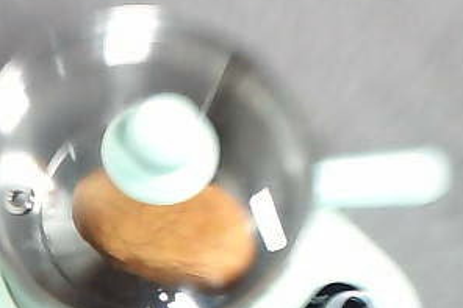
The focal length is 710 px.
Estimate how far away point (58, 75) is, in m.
0.32
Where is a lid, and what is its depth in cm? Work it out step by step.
Position in the image: (143, 161)
Edge pixels: (10, 60), (247, 297)
Size in the image = √((247 - 10)² + (297 - 60)²) = 335 px
Physical size ≈ 14.8 cm
Depth = focal length × physical size / size in the image = 710 × 14.8 / 335 = 31.4 cm
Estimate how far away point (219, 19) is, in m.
0.53
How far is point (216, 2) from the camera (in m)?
0.54
